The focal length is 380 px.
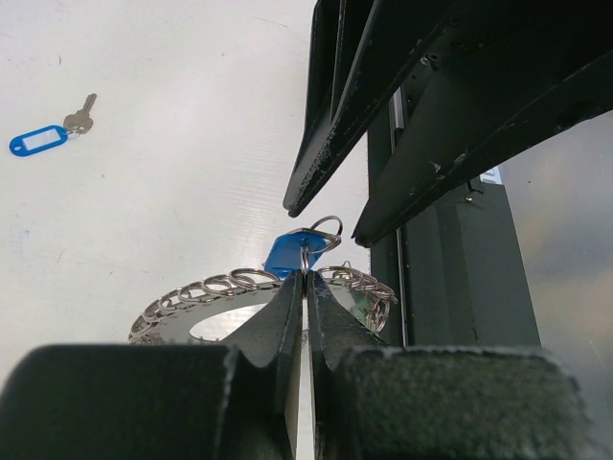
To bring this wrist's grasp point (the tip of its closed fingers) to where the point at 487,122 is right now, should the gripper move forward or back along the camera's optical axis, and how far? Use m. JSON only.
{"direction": "back", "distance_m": 0.040}

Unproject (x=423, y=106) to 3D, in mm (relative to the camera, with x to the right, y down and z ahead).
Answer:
(44, -50, 144)

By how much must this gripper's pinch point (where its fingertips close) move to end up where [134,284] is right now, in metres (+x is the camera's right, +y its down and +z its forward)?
(-0.141, 0.022, 0.156)

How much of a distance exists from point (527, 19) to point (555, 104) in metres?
0.030

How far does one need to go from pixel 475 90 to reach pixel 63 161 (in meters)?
0.358

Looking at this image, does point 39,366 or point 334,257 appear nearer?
point 39,366

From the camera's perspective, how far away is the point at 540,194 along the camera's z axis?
444 mm

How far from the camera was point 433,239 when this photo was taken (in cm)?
38.5

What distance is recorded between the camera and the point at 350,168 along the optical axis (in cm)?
40.8

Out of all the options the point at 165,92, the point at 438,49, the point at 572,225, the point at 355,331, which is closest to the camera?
the point at 355,331

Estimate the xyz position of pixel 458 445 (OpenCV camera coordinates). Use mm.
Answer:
(12, 16, 29)

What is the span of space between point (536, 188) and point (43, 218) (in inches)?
20.39

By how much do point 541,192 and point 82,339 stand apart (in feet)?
1.625

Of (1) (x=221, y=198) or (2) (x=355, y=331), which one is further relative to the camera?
(1) (x=221, y=198)

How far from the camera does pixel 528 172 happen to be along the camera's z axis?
45.7cm

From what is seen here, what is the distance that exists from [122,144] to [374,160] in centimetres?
26.5

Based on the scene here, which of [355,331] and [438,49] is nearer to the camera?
[355,331]

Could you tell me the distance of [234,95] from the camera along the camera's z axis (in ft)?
1.383

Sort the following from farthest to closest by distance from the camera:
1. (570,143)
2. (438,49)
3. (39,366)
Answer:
(570,143) → (438,49) → (39,366)

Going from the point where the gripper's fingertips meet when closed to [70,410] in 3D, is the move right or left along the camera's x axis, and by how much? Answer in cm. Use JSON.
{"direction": "left", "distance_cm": 1.8}

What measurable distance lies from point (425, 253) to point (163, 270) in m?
0.247

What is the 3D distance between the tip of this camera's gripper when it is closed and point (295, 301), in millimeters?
39

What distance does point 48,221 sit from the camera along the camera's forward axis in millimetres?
314

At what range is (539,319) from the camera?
1.196 feet

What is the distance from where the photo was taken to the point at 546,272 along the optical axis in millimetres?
392

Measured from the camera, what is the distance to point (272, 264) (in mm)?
171

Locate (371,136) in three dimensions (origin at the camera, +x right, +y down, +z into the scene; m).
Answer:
(0.074, -0.117, 0.443)
